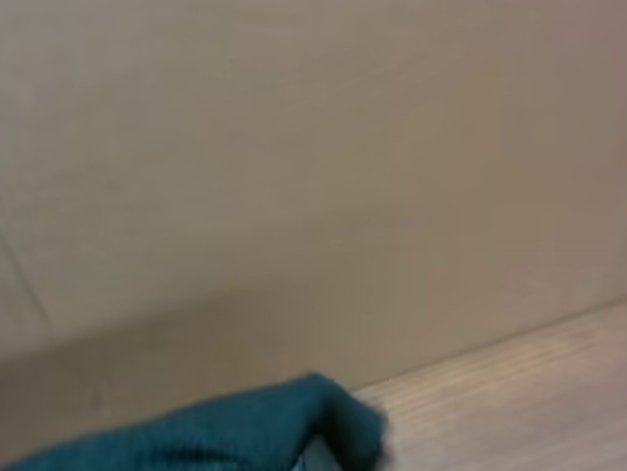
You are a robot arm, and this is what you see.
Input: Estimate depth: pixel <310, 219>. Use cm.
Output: Pixel <310, 219> sits about 49.3 centimetres away.
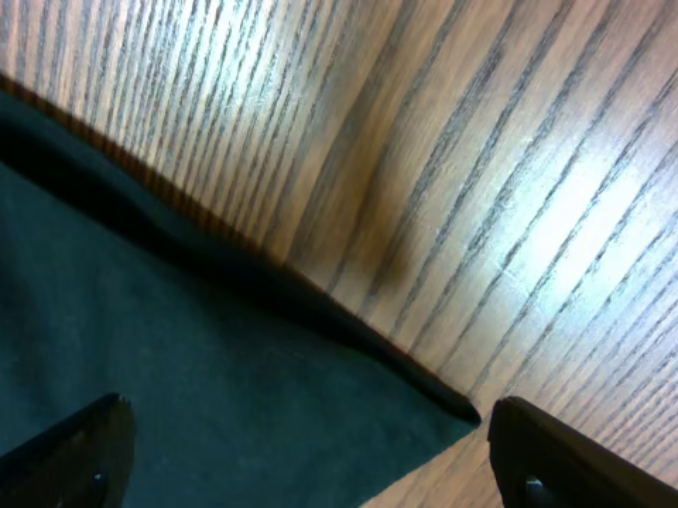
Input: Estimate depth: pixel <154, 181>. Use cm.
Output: Pixel <154, 181> sits about 11.7 centimetres away.
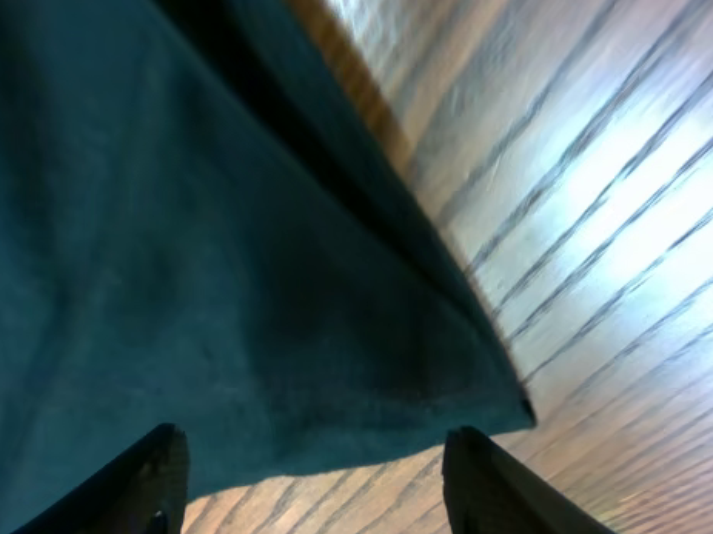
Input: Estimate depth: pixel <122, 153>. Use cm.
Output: Pixel <122, 153> sits about 9.6 centimetres away.
